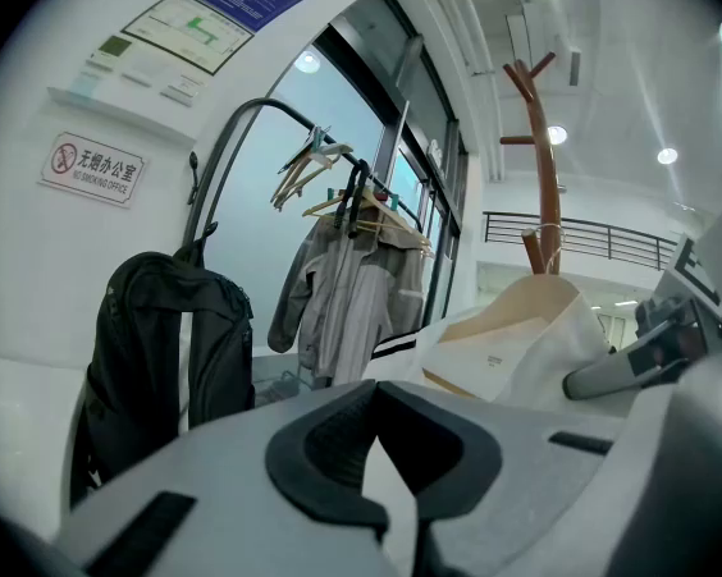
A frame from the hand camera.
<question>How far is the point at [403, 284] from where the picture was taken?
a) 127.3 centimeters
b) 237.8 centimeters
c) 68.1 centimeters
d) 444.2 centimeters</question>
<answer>c) 68.1 centimeters</answer>
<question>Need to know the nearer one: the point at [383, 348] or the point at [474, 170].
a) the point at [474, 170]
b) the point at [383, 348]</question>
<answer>b) the point at [383, 348]</answer>
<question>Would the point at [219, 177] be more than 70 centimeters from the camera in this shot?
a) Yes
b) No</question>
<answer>b) No</answer>
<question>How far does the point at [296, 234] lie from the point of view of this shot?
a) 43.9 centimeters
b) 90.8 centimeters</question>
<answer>b) 90.8 centimeters</answer>
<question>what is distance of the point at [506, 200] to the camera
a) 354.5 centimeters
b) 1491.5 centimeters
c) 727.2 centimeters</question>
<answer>a) 354.5 centimeters</answer>
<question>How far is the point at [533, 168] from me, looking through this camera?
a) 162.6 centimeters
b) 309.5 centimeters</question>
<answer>b) 309.5 centimeters</answer>
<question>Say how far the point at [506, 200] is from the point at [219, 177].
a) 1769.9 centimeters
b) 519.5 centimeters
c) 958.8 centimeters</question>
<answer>b) 519.5 centimeters</answer>
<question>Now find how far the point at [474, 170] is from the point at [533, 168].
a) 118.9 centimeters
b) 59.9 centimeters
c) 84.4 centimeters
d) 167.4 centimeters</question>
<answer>d) 167.4 centimeters</answer>
